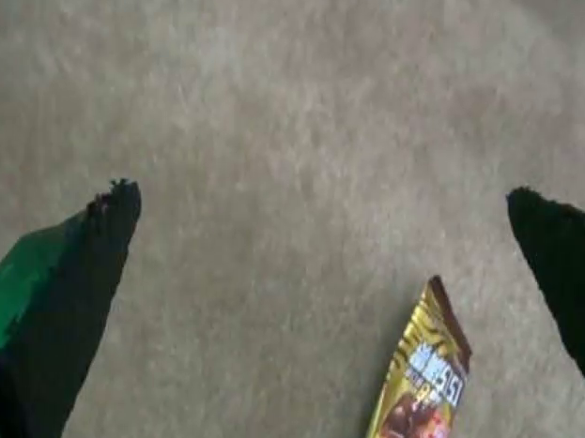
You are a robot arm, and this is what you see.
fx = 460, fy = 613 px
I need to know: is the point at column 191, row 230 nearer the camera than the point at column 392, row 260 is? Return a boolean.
true
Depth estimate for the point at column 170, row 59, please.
32.0 centimeters
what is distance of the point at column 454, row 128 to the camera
41.1 centimeters
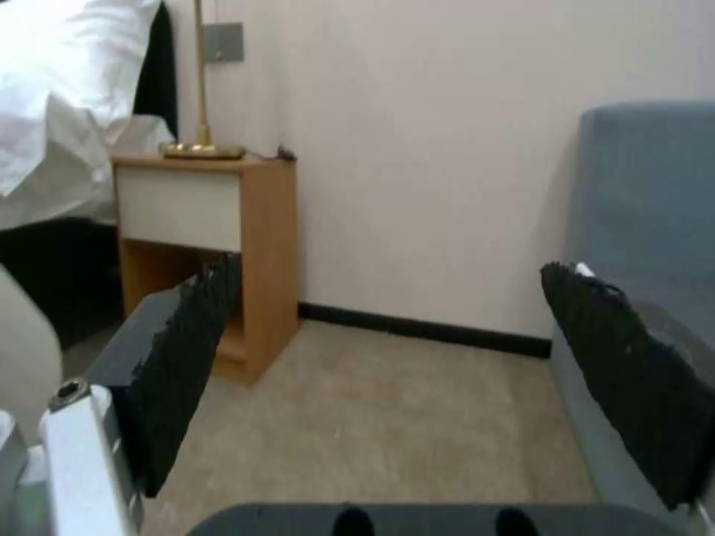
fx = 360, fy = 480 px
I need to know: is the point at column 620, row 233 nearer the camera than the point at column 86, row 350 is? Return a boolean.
true
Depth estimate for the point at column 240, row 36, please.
121.6 centimeters
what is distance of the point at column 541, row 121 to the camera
102.6 centimeters
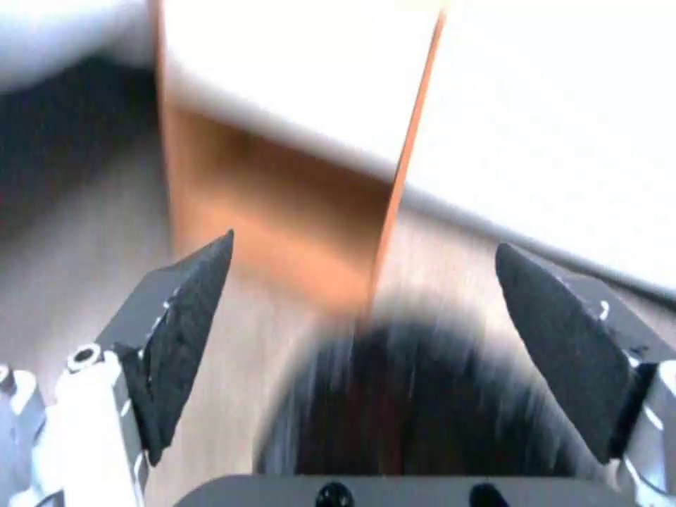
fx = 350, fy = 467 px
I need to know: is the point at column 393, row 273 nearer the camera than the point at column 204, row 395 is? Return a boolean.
false
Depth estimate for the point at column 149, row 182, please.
57.4 centimeters
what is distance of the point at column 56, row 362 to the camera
41.1 centimeters
